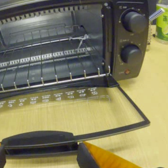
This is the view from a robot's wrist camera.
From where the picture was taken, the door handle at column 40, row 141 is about 13.9 cm away.
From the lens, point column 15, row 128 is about 20.8 cm away.
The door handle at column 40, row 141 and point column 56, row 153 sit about 2.2 cm from each other.
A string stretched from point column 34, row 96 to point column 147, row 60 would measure 27.3 cm.
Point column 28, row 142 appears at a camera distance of 13.5 cm.
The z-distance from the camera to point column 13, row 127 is 20.9 cm.
